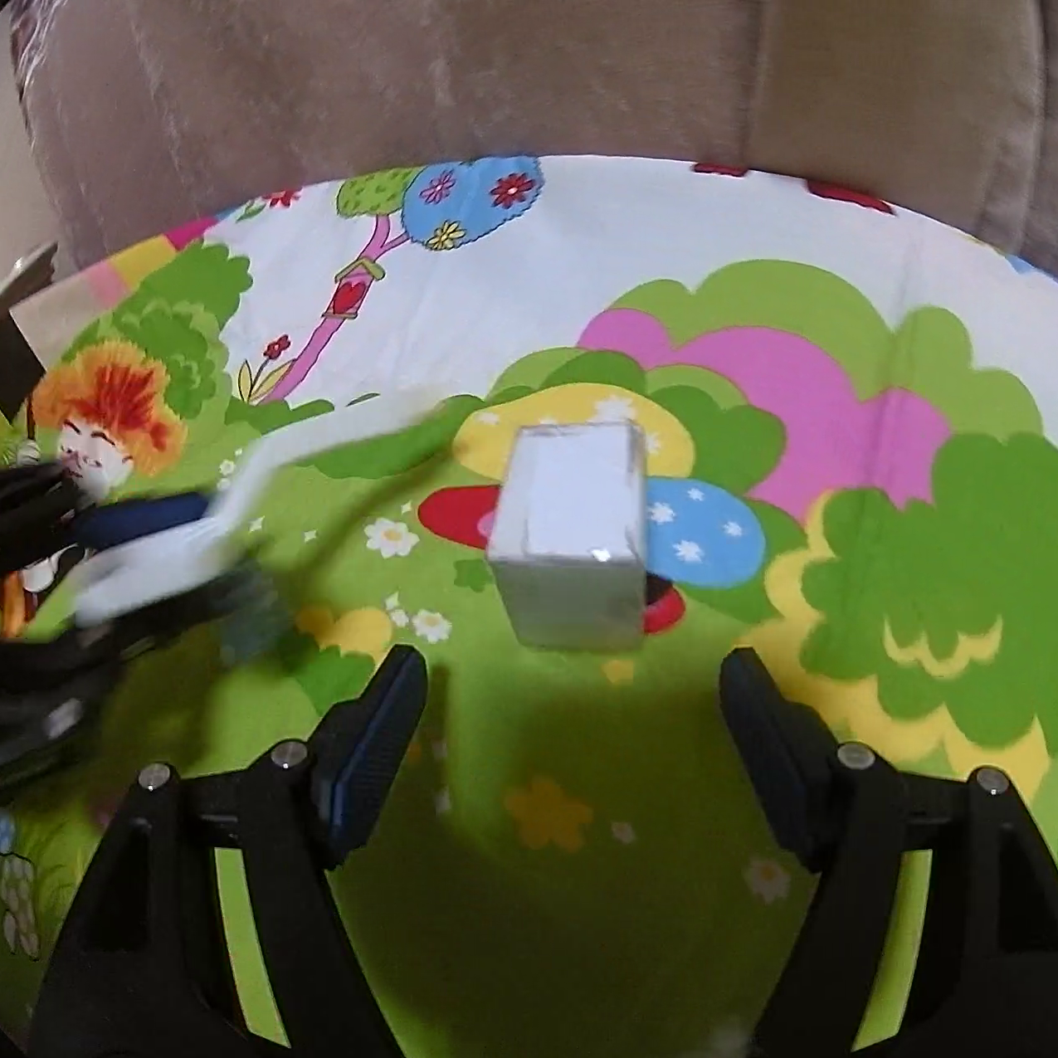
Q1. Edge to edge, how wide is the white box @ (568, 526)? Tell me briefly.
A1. The span of the white box @ (568, 526) from edge to edge is 3.2 cm.

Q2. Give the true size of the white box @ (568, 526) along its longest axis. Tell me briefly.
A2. The physical length of the white box @ (568, 526) comes to roughly 5.6 cm.

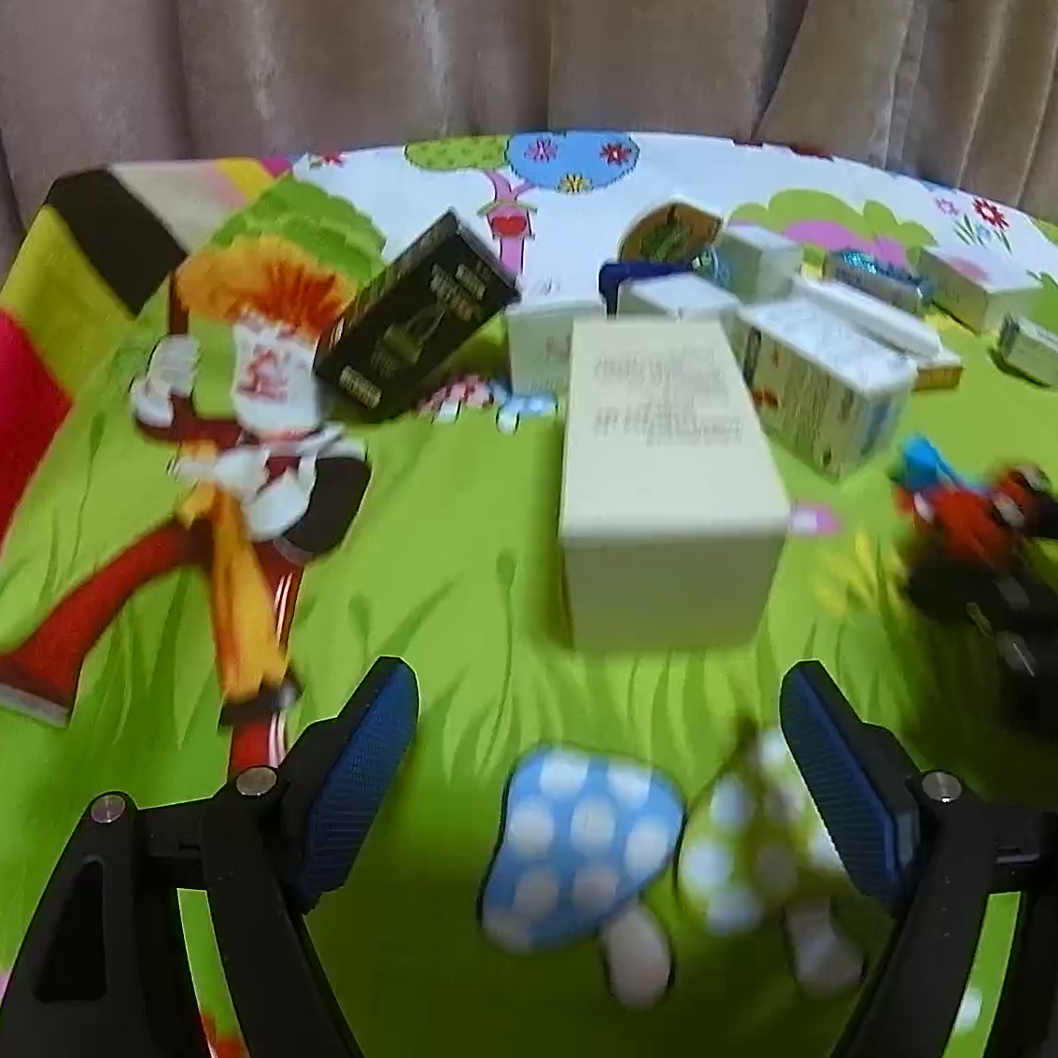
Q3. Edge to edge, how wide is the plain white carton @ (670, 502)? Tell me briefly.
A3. The span of the plain white carton @ (670, 502) from edge to edge is 4.9 cm.

